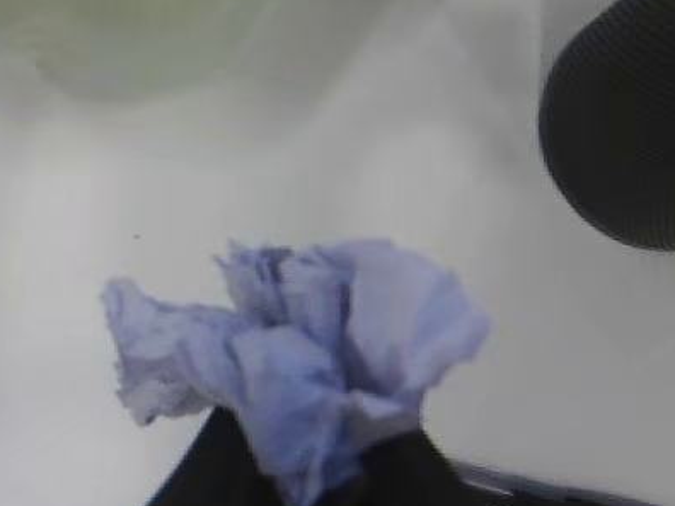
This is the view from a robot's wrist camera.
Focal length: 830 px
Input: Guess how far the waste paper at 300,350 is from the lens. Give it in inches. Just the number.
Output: 3.8
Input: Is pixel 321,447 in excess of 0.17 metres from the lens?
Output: No
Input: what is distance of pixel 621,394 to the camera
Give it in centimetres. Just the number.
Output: 26.0
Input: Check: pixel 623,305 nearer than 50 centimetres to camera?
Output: Yes
